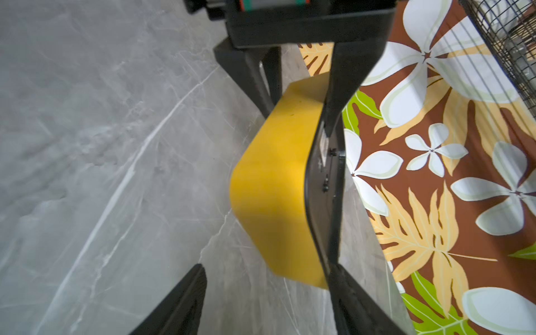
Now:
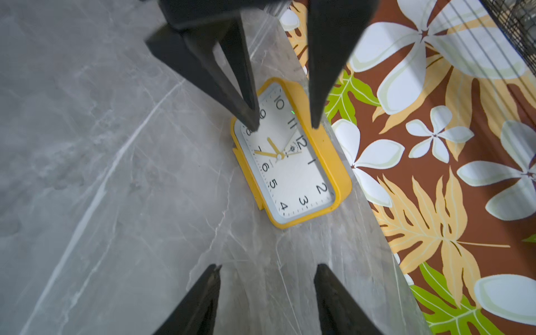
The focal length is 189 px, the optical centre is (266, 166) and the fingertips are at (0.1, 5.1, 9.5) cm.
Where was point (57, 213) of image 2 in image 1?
[95, 185]
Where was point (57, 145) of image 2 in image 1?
[97, 127]
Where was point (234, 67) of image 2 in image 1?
[267, 77]
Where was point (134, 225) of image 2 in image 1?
[156, 204]
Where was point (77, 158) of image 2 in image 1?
[113, 141]
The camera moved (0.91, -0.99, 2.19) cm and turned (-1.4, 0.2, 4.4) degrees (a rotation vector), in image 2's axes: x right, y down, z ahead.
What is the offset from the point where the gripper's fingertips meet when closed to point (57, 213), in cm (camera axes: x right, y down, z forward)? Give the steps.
Match in image 1: (95, 185)
Lens distortion: small
With the camera's turn undone = (95, 185) rotated by (1.4, -0.2, -4.4) degrees = (96, 193)
Shift in x = 96 - 57 = 39 px
Pixels from centre = 96 - 266 = -170 px
Depth = (focal length * move right - pixels from centre * move ahead) / shift = (189 * 0.91 - (-170) * 2.19) / 39 = (171.99 - (-372.3)) / 39 = 544.29 / 39 = 14.0 cm
Right of the camera ≈ -15.6 cm
Down from the camera ≈ 3.2 cm
Offset = (right, down, depth) - fingertips = (-15.6, 3.2, 14.0) - (0.1, 5.1, 9.5) = (-15.7, -1.9, 4.5) cm
Between the fingers? no
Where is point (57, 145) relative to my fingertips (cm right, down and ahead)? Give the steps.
Match in image 1: (97, 127)
Lens distortion: small
With the camera's turn undone = (97, 127) rotated by (1.4, -0.2, -4.4) degrees = (92, 135)
Shift in x = 92 - 57 = 35 px
Pixels from centre = 92 - 266 = -174 px
Depth = (focal length * move right - pixels from centre * move ahead) / shift = (189 * 0.91 - (-174) * 2.19) / 35 = (171.99 - (-381.06)) / 35 = 553.05 / 35 = 15.8 cm
Right of the camera = (x - centre x) * depth / focal length = (57 - 266) * 15.8 / 189 = -17.5 cm
Down from the camera = (y - centre y) * depth / focal length = (145 - 166) * 15.8 / 189 = -1.8 cm
Offset = (right, down, depth) - fingertips = (-17.5, -1.8, 15.8) - (0.1, 5.1, 9.5) = (-17.6, -6.9, 6.3) cm
Between the fingers? no
